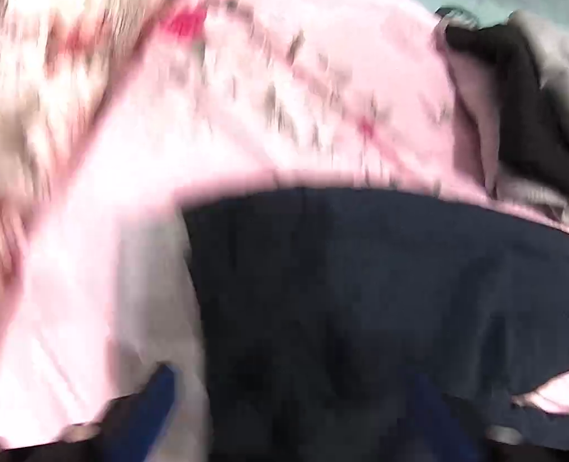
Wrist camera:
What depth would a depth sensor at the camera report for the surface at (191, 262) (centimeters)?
19.5 cm
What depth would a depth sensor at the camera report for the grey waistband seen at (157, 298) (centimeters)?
18.2 cm
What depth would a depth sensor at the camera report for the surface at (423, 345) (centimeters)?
17.7 cm
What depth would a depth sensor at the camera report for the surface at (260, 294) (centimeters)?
18.2 cm
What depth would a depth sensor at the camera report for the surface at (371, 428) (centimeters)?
15.7 cm
